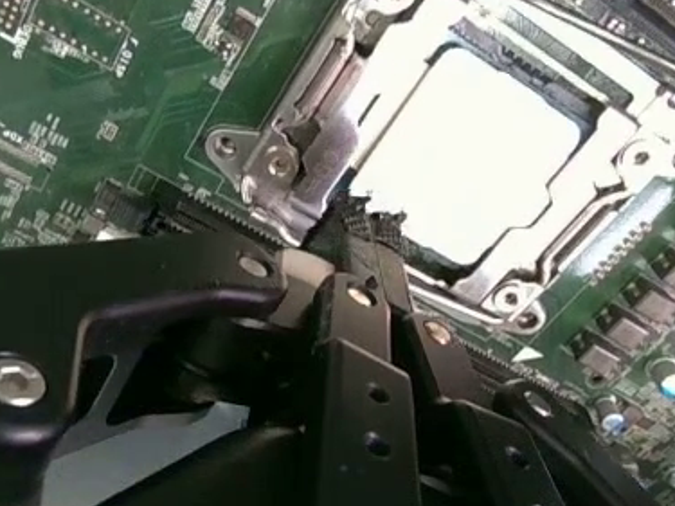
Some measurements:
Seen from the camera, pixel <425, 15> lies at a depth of 150 millimeters.
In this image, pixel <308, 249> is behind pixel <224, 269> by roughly 56 millimeters.
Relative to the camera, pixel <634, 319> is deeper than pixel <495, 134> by 31 millimeters.
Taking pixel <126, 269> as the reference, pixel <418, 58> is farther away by 60 millimeters.
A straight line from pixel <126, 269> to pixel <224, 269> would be 16 millimeters long.
